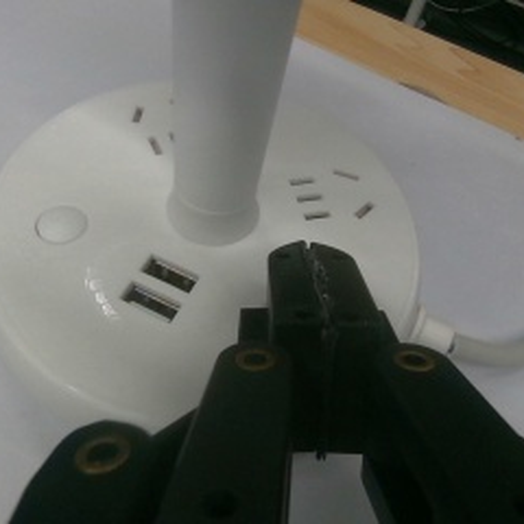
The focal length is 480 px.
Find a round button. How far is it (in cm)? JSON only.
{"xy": [57, 225], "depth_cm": 11.6}
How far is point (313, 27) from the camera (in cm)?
28.6
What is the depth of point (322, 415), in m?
0.078
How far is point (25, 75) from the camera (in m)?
0.190
